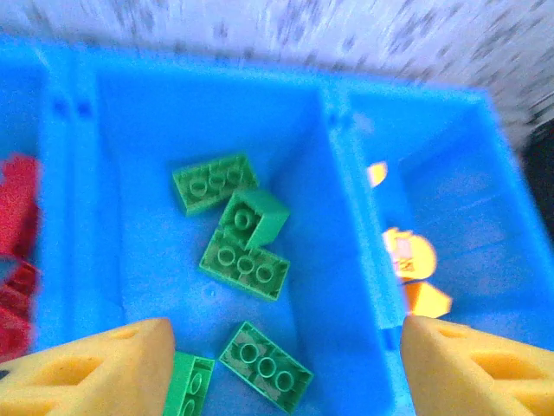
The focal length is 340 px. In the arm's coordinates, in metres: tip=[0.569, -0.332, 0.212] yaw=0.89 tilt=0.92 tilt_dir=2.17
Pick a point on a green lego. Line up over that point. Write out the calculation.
Green lego: at (256, 360)
Spot straight below the gripper: (199, 351)
Offset right in the picture ≈ 0.038 m
Offset up in the picture ≈ -0.005 m
Picture right, in the arm's axes = (cos(yaw), sin(yaw)) = (cos(0.89), sin(0.89)) = (0.629, 0.777)
Picture up, in the arm's axes = (-sin(yaw), cos(yaw)) = (-0.777, 0.629)
Move = offset right × picture right + offset up × picture up = 0.038 × (0.629, 0.777) + (-0.005) × (-0.777, 0.629) = (0.028, 0.026) m
Target = tip + move = (0.569, -0.332) + (0.028, 0.026) = (0.597, -0.306) m
Distance to move = √(0.028² + 0.026²) = 0.038 m
Lined up already (within 0.02 m)? 0.038 ≥ 0.02, so no
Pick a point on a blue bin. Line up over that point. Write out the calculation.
Blue bin: at (122, 120)
Spot straight below the gripper: (199, 351)
Offset right in the picture ≈ -0.071 m
Offset up in the picture ≈ 0.130 m
Picture right, in the arm's axes = (cos(yaw), sin(yaw)) = (cos(0.89), sin(0.89)) = (0.629, 0.777)
Picture up, in the arm's axes = (-sin(yaw), cos(yaw)) = (-0.777, 0.629)
Move = offset right × picture right + offset up × picture up = -0.071 × (0.629, 0.777) + 0.130 × (-0.777, 0.629) = (-0.146, 0.027) m
Target = tip + move = (0.569, -0.332) + (-0.146, 0.027) = (0.423, -0.305) m
Distance to move = √((-0.146)² + 0.027²) = 0.148 m
Lined up already (within 0.02 m)? 0.148 ≥ 0.02, so no
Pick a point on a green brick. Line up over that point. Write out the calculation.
Green brick: at (204, 185)
Spot straight below the gripper: (199, 351)
Offset right in the picture ≈ -0.012 m
Offset up in the picture ≈ 0.119 m
Picture right, in the arm's axes = (cos(yaw), sin(yaw)) = (cos(0.89), sin(0.89)) = (0.629, 0.777)
Picture up, in the arm's axes = (-sin(yaw), cos(yaw)) = (-0.777, 0.629)
Move = offset right × picture right + offset up × picture up = -0.012 × (0.629, 0.777) + 0.119 × (-0.777, 0.629) = (-0.100, 0.066) m
Target = tip + move = (0.569, -0.332) + (-0.100, 0.066) = (0.469, -0.266) m
Distance to move = √((-0.100)² + 0.066²) = 0.120 m
Lined up already (within 0.02 m)? 0.120 ≥ 0.02, so no
